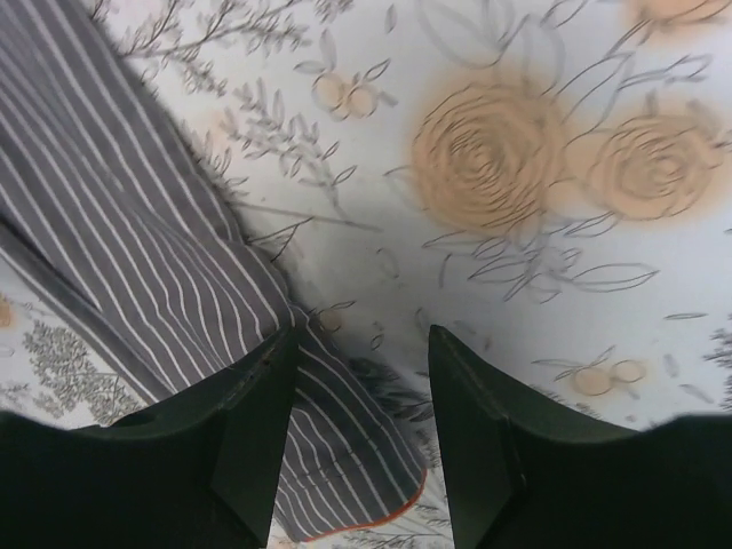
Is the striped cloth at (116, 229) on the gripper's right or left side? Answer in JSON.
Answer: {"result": "left"}
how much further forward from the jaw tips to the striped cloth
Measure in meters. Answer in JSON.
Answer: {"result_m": 0.041}
